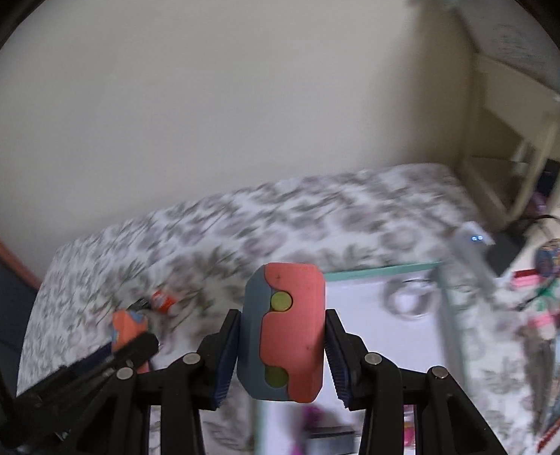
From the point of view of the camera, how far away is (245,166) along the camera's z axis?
1.501 feet

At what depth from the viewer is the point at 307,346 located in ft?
0.306

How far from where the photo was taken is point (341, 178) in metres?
0.439

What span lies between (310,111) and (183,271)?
0.360 metres

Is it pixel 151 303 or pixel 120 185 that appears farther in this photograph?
pixel 120 185

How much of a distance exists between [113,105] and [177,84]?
153mm

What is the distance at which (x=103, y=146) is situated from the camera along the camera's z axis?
396 mm

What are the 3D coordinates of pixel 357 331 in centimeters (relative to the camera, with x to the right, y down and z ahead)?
(9.3, 12.1, 24.3)

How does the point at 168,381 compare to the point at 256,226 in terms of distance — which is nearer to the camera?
the point at 168,381

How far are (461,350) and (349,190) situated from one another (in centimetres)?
32.1

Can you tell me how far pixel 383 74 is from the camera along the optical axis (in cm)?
32.3

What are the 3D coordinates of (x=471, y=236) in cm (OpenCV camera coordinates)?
(28.5, 0.4, 25.9)

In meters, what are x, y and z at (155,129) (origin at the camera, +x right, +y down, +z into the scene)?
(-0.248, -0.206, 0.392)

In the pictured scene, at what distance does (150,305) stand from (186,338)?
0.322 ft

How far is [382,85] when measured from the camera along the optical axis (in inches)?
13.29

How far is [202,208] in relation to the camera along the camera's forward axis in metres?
0.469

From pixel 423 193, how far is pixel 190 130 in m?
0.457

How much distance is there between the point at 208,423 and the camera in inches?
7.72

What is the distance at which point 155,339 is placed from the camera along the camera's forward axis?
0.447 feet

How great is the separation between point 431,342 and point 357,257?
0.158 metres

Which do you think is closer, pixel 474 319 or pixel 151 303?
pixel 474 319

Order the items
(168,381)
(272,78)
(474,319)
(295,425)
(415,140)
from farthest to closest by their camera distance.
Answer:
(415,140)
(272,78)
(474,319)
(295,425)
(168,381)

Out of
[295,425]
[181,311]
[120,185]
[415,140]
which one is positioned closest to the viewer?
[295,425]
